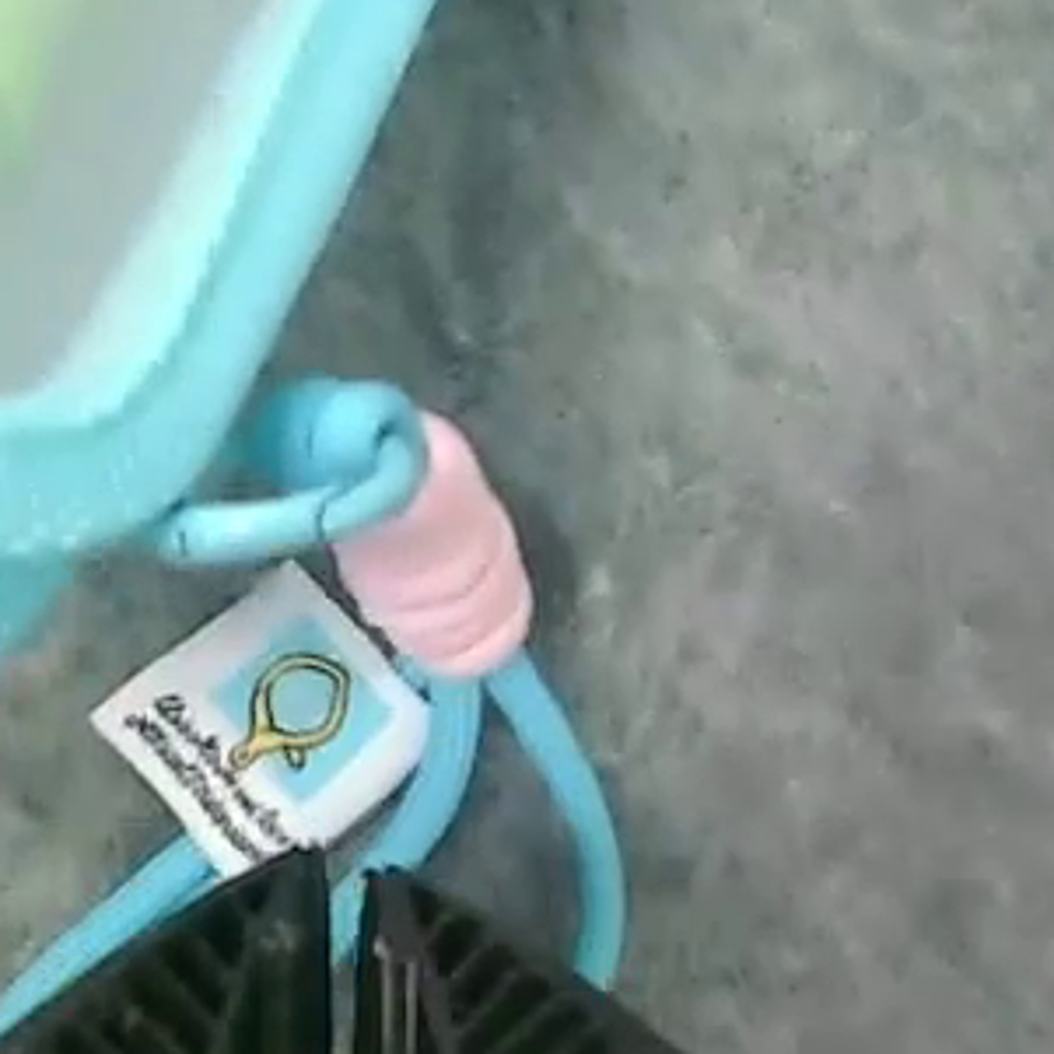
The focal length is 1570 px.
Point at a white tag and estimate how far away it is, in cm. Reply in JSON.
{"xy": [278, 726], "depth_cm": 17.8}
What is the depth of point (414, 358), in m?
0.191
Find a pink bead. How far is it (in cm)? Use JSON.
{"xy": [463, 593], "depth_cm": 16.2}
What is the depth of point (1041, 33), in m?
0.222
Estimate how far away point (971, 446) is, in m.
0.208
